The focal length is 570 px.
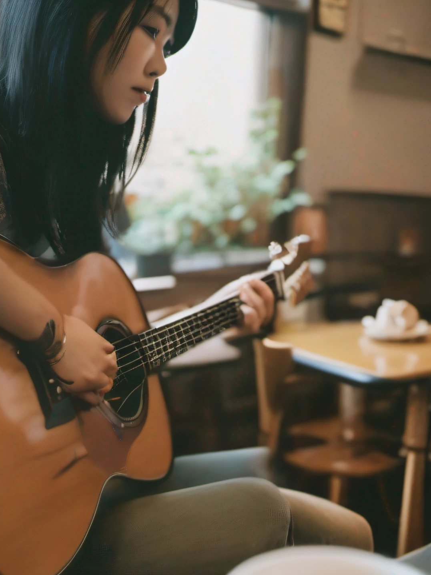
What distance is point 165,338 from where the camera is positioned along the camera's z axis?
86 centimetres

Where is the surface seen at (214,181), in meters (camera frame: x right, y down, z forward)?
(0.00, -0.29, 1.59)

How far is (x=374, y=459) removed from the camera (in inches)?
61.2

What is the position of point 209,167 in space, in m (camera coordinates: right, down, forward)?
(-0.02, -0.33, 1.59)

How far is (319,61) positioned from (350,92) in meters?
0.12

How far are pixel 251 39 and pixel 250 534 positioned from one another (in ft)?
4.16

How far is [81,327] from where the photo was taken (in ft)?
2.38

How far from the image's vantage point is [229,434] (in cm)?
151

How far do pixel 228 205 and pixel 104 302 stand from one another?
867 millimetres

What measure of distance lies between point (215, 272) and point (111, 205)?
57cm

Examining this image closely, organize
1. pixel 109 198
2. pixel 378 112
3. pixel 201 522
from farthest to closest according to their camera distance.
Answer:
1. pixel 378 112
2. pixel 109 198
3. pixel 201 522

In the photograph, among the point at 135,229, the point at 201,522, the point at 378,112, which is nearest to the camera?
the point at 201,522

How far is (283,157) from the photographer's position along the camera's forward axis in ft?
5.53

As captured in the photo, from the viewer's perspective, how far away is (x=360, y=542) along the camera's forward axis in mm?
896

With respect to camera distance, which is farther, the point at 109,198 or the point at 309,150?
the point at 309,150

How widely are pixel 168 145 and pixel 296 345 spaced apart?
62 cm

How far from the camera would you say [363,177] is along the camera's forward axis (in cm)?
171

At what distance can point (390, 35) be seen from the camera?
158cm

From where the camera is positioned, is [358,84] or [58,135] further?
[358,84]

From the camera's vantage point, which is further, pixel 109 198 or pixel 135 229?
pixel 135 229

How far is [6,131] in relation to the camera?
27.8 inches

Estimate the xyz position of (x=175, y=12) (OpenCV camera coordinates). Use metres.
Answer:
(-0.06, -0.39, 0.83)

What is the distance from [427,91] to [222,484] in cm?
132
